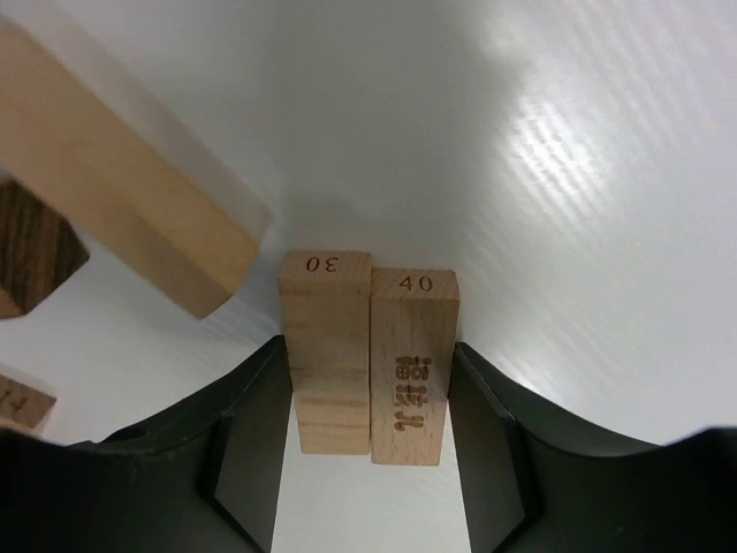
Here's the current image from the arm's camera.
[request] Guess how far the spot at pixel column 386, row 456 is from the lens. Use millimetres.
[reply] 155 mm.
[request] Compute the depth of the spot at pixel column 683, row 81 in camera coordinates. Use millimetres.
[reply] 102 mm.
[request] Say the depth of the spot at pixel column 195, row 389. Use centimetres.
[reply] 16.7 cm.
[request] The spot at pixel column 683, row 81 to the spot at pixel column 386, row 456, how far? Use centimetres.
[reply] 13.5 cm.
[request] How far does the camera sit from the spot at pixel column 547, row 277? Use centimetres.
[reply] 13.3 cm.
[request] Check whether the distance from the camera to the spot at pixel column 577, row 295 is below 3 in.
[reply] No.
